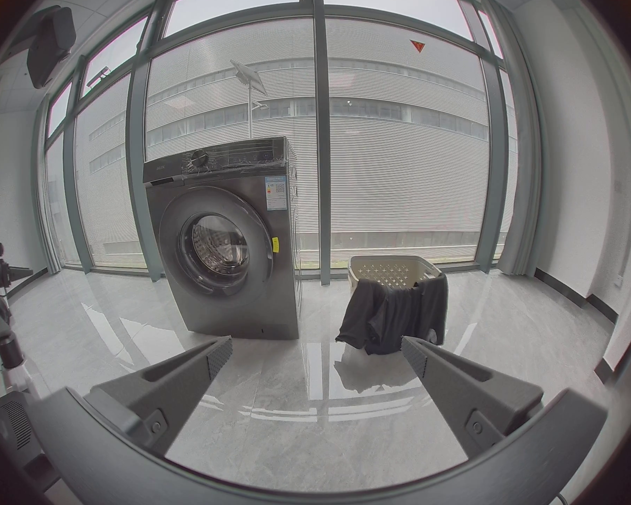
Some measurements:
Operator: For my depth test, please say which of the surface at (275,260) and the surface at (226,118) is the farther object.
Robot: surface at (226,118)
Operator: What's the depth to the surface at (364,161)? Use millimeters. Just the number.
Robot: 1116
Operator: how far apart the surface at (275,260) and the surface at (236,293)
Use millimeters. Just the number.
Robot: 232
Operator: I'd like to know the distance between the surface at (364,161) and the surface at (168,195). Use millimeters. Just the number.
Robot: 1122
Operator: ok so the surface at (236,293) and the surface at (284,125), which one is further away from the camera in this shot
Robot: surface at (284,125)
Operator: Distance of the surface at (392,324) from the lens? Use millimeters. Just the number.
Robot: 618
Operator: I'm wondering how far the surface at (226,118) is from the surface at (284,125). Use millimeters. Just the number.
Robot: 414
